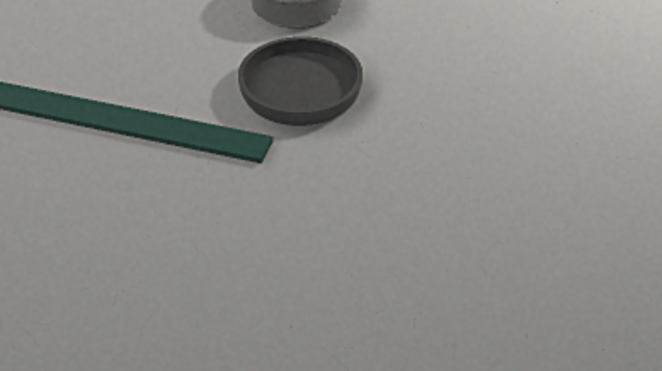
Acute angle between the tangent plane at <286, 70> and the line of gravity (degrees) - 90 deg
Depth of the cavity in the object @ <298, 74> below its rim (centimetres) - 1.2 centimeters
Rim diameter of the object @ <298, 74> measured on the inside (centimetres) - 9.6 centimeters
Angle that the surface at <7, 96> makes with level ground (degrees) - 1 deg
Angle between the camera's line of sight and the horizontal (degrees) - 44 deg
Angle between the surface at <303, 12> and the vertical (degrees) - 0 deg
